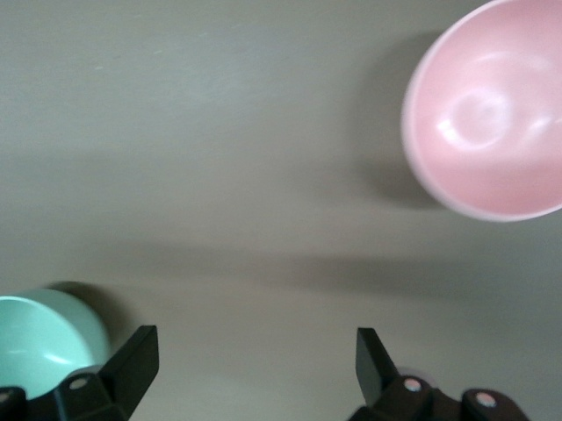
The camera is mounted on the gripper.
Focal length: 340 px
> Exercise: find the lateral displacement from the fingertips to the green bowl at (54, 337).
left: 0.230 m
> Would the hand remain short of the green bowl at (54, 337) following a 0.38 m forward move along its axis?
no
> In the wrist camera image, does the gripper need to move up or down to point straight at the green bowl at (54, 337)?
down
